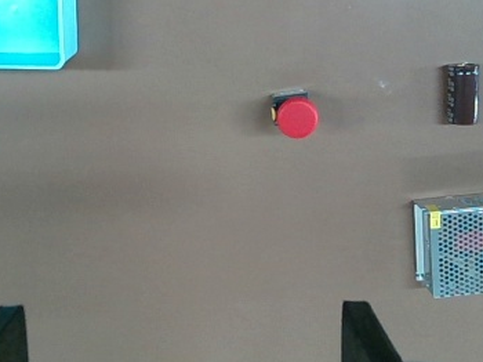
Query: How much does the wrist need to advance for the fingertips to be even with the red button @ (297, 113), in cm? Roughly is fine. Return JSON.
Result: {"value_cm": 34}
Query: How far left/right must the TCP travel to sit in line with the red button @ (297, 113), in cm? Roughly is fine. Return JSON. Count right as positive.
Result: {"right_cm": 8}
